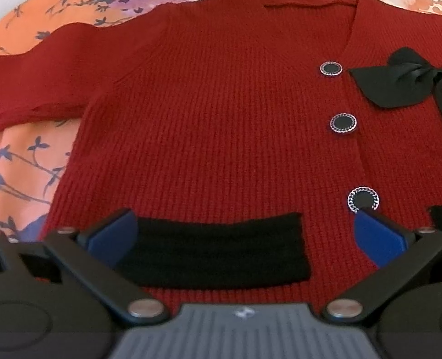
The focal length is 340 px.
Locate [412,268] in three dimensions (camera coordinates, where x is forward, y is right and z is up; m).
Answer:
(0.072, 0.046, -0.024)

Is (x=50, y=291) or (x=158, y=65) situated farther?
(x=158, y=65)

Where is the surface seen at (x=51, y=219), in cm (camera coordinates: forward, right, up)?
(20.6, -11.3, -3.0)

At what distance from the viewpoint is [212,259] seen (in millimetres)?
204

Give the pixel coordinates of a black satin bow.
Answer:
(432,88)

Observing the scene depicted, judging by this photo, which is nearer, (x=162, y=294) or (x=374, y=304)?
(x=374, y=304)

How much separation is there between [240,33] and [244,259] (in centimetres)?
24.9

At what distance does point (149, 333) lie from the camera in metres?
0.057

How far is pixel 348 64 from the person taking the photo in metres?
0.313

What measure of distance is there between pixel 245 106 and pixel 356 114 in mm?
97

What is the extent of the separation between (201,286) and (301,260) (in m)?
0.062

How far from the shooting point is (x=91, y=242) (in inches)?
4.02

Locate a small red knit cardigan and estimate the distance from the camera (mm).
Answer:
[221, 130], 266 mm

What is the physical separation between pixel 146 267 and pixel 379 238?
0.138 meters

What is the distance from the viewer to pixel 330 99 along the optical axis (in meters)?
0.283

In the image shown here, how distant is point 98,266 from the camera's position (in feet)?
0.264

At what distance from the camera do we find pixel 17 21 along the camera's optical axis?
360mm

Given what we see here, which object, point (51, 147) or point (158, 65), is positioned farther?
point (158, 65)

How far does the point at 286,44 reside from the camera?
0.334m
